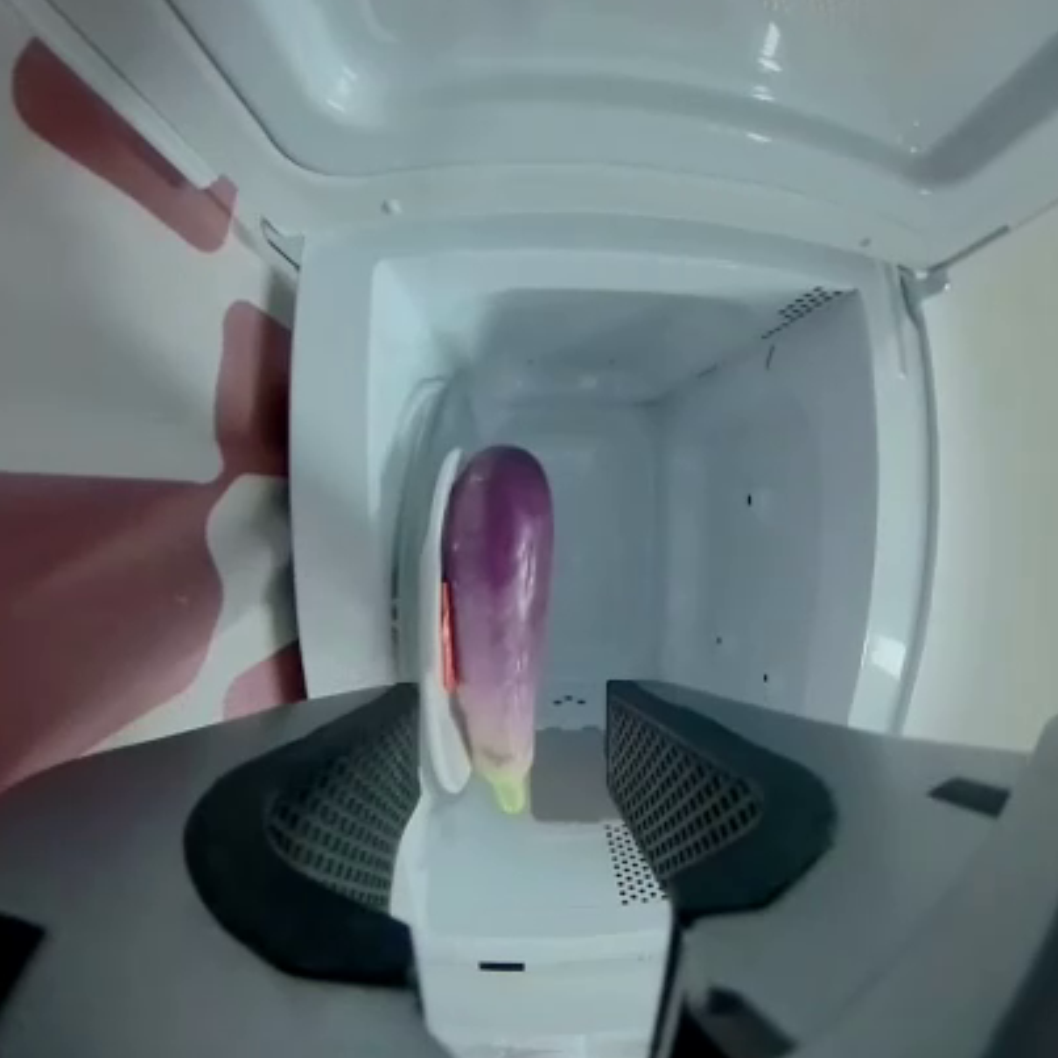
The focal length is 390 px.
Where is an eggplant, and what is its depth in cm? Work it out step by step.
Position in the image: (497, 534)
Edge pixels: (451, 626), (545, 631)
Apparent span = sqrt((545 - 451)**2 + (631 - 626)**2) = 94 px
Physical span ~ 3.9 cm
Distance from the camera = focal length * physical span / apparent span = 390 * 3.9 / 94 = 16.2 cm
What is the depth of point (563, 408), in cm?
36.8
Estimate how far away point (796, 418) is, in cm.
16.6
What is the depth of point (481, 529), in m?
0.150
